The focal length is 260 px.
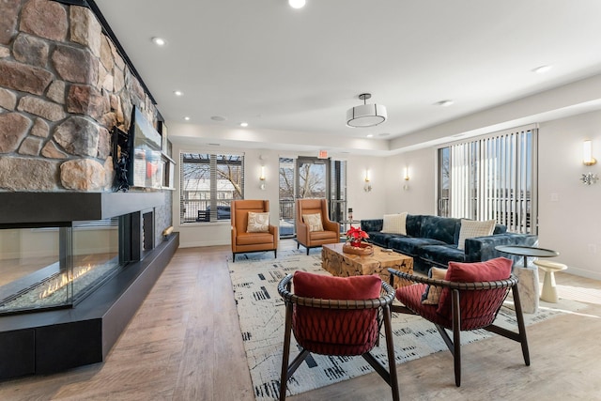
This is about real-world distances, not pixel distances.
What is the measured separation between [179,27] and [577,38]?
11.8ft

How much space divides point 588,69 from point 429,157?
129 inches

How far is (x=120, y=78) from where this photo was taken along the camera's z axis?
100 inches

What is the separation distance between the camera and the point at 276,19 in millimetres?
2141

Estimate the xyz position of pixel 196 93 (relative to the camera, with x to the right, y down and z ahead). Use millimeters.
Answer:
(-1475, -1522, 3699)

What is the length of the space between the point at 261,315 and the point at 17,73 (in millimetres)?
2587

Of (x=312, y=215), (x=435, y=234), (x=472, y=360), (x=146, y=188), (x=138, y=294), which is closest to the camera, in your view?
(x=472, y=360)

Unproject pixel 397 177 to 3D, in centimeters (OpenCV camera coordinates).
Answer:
(268, -65, 718)

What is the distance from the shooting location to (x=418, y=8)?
6.56 ft

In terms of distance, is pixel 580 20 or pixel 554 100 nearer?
pixel 580 20

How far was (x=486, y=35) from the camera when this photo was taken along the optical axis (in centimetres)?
233

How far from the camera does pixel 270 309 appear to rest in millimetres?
2697

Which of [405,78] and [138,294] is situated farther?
[405,78]

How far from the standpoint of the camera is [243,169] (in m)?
6.38

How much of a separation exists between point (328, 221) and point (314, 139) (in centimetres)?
197

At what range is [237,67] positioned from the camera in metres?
2.95

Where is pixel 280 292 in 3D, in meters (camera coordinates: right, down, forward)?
(-0.12, 0.53, 1.51)

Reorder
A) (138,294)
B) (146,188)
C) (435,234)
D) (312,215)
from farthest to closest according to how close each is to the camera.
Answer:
1. (312,215)
2. (435,234)
3. (146,188)
4. (138,294)

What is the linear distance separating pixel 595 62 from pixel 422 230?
3.00 meters

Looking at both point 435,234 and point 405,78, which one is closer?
point 405,78

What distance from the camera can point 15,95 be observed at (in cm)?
167

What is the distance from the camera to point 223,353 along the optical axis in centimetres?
196

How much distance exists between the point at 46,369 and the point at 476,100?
18.1 feet
